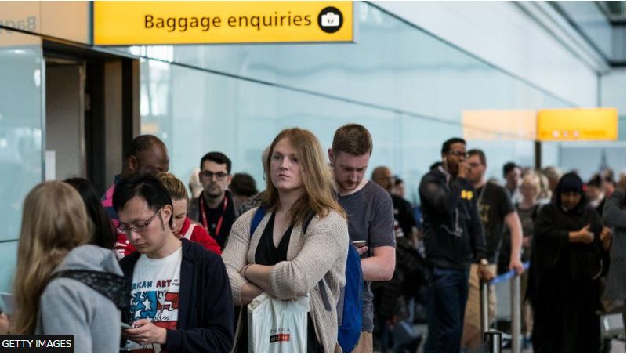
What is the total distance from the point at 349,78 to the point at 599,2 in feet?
57.4

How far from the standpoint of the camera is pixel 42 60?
7.01 m

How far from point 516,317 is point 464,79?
7.60m

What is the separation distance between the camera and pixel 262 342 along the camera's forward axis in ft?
13.2

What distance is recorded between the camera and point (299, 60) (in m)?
10.9

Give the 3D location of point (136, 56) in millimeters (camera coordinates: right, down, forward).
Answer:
(-1379, -948, 8273)

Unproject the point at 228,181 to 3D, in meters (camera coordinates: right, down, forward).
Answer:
(-0.62, 0.03, 7.69)

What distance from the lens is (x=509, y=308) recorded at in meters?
11.6

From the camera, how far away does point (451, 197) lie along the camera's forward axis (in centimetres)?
858

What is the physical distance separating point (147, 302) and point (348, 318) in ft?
3.31

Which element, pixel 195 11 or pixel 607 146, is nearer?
pixel 195 11

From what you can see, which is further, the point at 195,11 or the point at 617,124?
the point at 617,124

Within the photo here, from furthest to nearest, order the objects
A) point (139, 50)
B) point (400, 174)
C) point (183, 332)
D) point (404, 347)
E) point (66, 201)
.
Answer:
point (400, 174) > point (404, 347) > point (139, 50) > point (183, 332) > point (66, 201)

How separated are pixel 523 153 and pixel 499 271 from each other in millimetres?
13588

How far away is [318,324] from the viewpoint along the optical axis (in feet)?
13.8

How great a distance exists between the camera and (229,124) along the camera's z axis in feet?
32.0

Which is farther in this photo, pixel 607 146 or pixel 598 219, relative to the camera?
pixel 607 146

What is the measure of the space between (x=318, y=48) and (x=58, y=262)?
867cm

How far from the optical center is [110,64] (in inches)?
326

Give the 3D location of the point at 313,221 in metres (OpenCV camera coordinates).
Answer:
(0.00, 0.17, 4.18)

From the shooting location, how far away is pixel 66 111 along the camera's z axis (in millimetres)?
8258

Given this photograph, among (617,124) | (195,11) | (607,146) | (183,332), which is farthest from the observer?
(607,146)

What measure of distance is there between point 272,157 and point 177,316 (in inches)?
33.6
